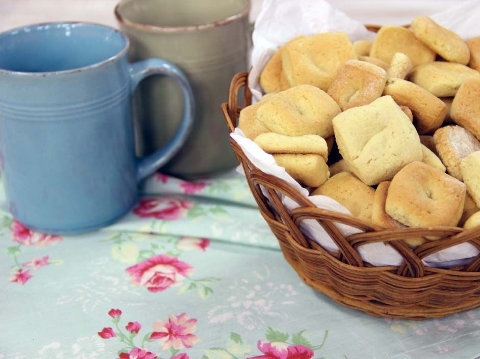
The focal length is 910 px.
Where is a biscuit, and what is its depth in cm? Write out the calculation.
Pixel: (376, 140)
Edges: (337, 115), (420, 160)
Size in the image = sqrt((420 - 337)**2 + (160 - 115)**2) = 94 px
Actual size ~ 4.5 cm
Depth = focal length * actual size / size in the image = 910 * 4.5 / 94 = 43.6 cm
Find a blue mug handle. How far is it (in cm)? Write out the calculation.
Pixel: (187, 112)
Edges: (162, 59), (163, 163)
Size in the image = sqrt((163 - 162)**2 + (163 - 59)**2) = 104 px
Actual size ~ 6.1 cm
Depth = focal length * actual size / size in the image = 910 * 6.1 / 104 = 53.4 cm
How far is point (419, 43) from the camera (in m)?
0.50
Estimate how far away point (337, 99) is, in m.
0.46
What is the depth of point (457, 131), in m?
0.46
